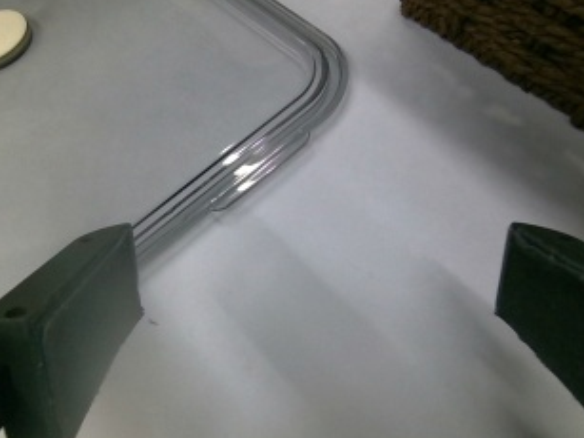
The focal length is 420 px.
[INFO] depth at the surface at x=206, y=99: 15.9 centimeters
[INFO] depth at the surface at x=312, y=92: 15.2 centimeters
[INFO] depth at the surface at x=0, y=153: 16.2 centimeters
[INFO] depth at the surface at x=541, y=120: 13.6 centimeters
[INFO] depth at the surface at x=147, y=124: 15.8 centimeters
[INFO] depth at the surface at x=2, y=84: 18.0 centimeters
